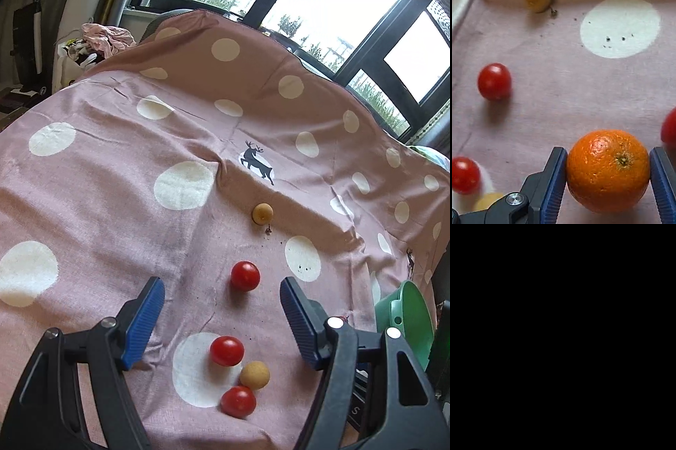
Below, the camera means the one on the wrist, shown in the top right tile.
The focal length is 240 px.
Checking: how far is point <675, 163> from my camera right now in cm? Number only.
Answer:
13.1
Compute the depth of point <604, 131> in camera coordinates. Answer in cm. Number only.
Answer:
11.7
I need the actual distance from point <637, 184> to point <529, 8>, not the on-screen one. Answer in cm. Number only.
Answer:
18.4
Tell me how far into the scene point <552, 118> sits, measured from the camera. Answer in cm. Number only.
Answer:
17.2
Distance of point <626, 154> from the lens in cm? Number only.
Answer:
10.6
